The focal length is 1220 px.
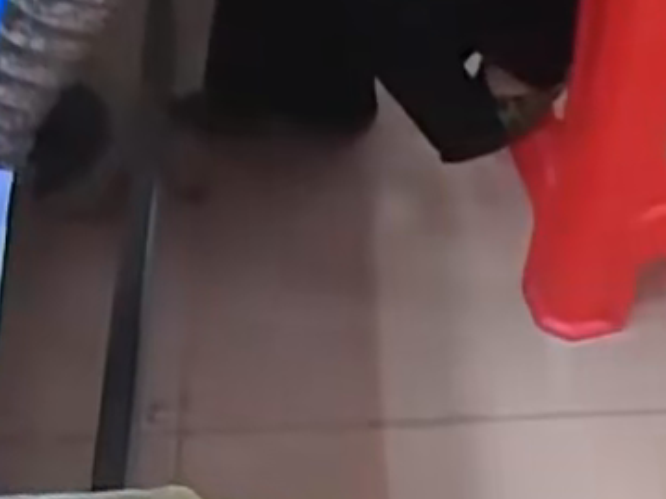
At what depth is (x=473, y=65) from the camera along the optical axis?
116.4cm

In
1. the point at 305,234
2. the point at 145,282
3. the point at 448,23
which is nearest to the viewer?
the point at 448,23

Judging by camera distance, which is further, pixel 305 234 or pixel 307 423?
pixel 305 234

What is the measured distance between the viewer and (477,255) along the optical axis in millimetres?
1361

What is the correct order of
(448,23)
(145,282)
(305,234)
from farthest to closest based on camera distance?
(305,234) → (145,282) → (448,23)

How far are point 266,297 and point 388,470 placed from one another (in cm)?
25.4

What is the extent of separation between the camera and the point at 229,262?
137.7cm

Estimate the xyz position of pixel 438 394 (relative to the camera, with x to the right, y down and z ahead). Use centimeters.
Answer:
(10.5, 14.3, 121.8)

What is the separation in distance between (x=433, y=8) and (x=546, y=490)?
1.510 feet

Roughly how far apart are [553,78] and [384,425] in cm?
37.8

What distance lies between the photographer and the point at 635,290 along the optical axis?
3.973ft

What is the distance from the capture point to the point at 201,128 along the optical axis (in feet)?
4.86

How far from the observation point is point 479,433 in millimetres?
1189

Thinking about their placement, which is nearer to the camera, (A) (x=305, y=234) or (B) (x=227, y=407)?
(B) (x=227, y=407)

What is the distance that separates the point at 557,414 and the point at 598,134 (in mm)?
274

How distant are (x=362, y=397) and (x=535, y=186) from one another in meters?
0.28

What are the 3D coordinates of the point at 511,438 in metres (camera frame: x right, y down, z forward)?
(0.171, 0.182, 1.183)

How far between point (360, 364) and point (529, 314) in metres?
0.18

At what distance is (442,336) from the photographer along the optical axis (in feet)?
4.20

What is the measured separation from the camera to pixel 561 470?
3.806 feet

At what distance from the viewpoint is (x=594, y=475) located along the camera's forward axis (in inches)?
45.40

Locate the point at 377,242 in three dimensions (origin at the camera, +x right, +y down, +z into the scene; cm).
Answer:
(5.0, -0.9, 137.5)
